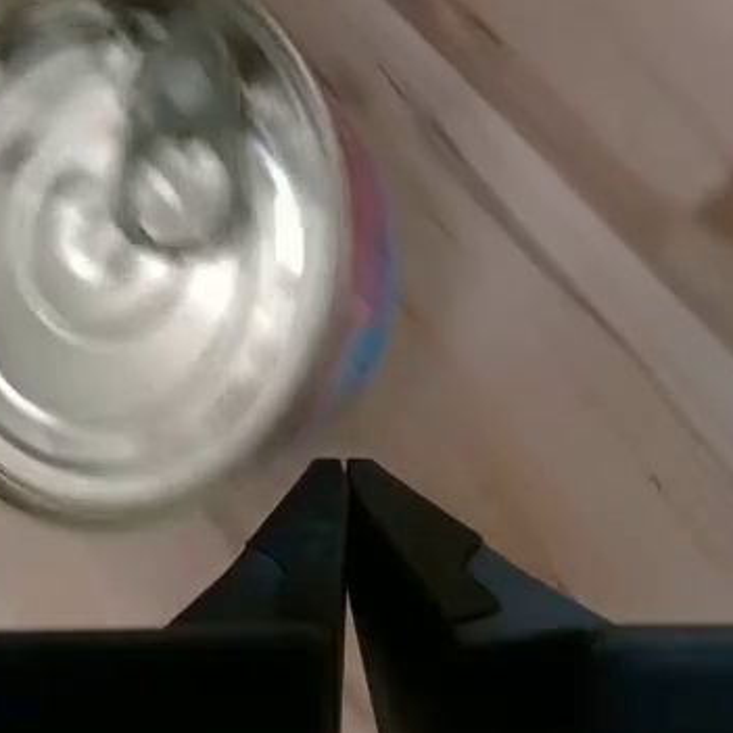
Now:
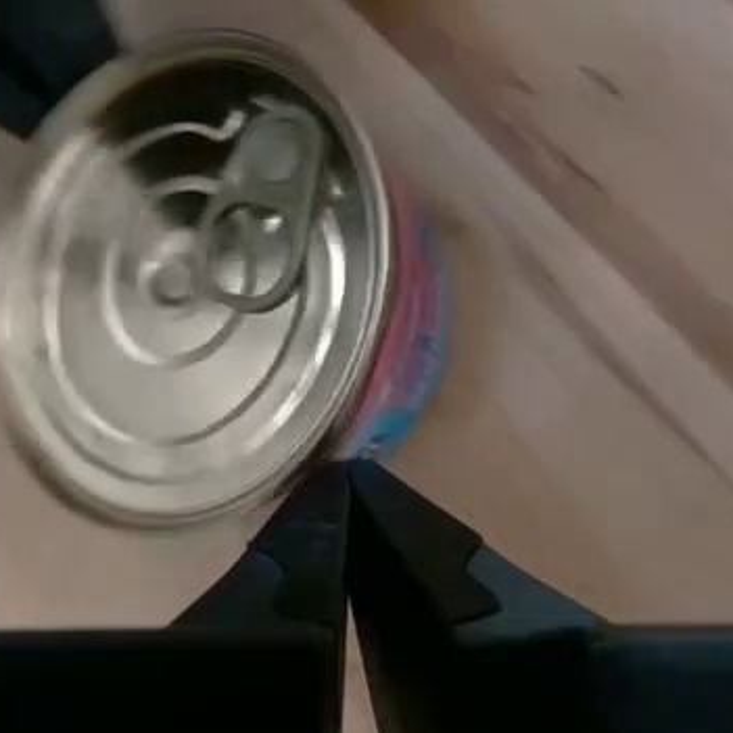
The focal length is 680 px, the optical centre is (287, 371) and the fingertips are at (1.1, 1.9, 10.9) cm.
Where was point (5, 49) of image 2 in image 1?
out of view
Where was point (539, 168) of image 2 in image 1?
[440, 25]
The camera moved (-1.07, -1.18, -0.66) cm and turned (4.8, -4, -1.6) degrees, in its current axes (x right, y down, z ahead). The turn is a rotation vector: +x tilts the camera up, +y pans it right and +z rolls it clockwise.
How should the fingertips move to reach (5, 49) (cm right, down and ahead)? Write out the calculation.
Match in image 1: out of view, so can't triangulate
Depth ~ 13.8 cm
Right of the camera = (x - centre x) * depth / focal length = (5 - 287) * 13.8 / 680 = -5.7 cm
Down from the camera = (y - centre y) * depth / focal length = (49 - 371) * 13.8 / 680 = -6.5 cm
Offset = (right, down, depth) - fingertips = (-5.7, -6.5, 13.8) - (1.1, 1.9, 10.9) = (-6.8, -8.4, 2.9) cm
Between the fingers? no
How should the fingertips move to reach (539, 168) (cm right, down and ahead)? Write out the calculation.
Match in image 1: (440, 25)
Lens distortion: small
Without the rotation = (440, 25) rotated by (-4.8, 4, 1.6) degrees = (493, 93)
Parallax in y = 93 - 168 = -75 px
Pixels from centre = 93 - 371 = -278 px
Depth = (focal length * move down - pixels from centre * move ahead) / parallax = (680 * (-1.18) - (-278) * (-0.66)) / (-75) = (-802.4 - 183.48) / (-75) = -985.88 / (-75) = 13.1 cm
Right of the camera = (x - centre x) * depth / focal length = (539 - 287) * 13.1 / 680 = 4.9 cm
Down from the camera = (y - centre y) * depth / focal length = (168 - 371) * 13.1 / 680 = -3.9 cm
Offset = (right, down, depth) - fingertips = (4.9, -3.9, 13.1) - (1.1, 1.9, 10.9) = (3.8, -5.8, 2.2) cm
Between the fingers? no
